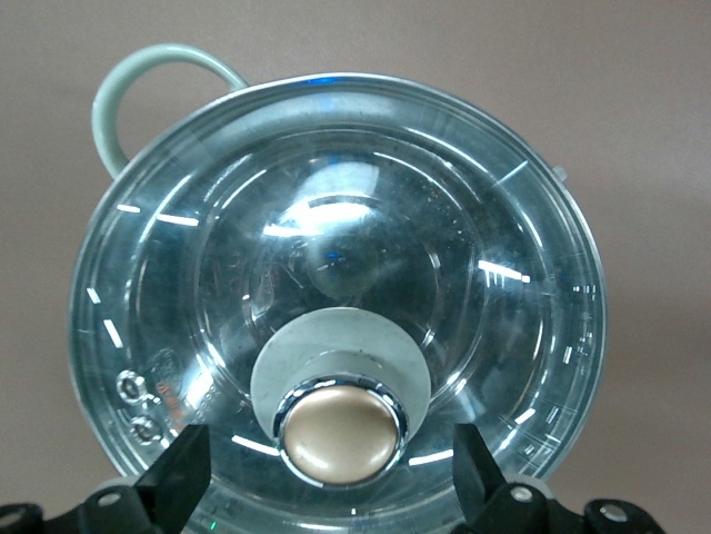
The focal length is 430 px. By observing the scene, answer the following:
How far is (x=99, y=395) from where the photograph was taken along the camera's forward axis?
0.647 ft

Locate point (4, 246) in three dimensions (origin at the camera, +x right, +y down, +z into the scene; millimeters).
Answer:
(-256, -18, 309)

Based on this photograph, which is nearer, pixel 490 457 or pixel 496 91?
pixel 490 457

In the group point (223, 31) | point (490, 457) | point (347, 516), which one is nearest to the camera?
point (490, 457)

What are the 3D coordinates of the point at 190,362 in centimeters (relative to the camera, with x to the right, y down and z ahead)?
(-8.5, 4.6, 21.7)

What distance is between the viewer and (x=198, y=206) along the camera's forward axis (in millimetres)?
195

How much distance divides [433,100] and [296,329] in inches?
4.15

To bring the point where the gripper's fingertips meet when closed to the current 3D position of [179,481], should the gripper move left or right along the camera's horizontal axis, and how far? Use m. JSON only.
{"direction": "left", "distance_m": 0.043}

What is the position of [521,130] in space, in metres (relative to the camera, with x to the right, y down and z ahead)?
(0.116, -0.101, 0.307)

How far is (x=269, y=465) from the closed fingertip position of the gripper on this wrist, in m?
0.090

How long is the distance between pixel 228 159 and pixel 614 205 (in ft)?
0.936

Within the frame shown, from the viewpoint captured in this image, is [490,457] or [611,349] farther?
[611,349]

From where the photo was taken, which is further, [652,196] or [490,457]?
[652,196]

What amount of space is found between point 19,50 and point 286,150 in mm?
231

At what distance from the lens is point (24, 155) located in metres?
0.295

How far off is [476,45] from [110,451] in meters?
0.324

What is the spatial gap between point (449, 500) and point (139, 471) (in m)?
0.155

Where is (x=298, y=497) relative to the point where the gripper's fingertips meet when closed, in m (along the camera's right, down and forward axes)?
(-0.023, 0.061, 0.069)

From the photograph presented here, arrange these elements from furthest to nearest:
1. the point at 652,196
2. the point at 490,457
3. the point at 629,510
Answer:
the point at 652,196, the point at 490,457, the point at 629,510

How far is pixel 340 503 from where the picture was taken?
0.763 ft

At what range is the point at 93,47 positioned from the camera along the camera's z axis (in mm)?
283

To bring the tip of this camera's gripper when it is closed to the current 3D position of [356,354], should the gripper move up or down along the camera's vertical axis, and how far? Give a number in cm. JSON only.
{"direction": "up", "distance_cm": 3.2}

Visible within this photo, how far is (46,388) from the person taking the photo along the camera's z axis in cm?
33.4

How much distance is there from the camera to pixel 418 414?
0.164 meters

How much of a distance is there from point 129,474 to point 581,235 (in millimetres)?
235

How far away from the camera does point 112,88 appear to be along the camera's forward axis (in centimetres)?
17.9

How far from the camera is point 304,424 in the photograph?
141 millimetres
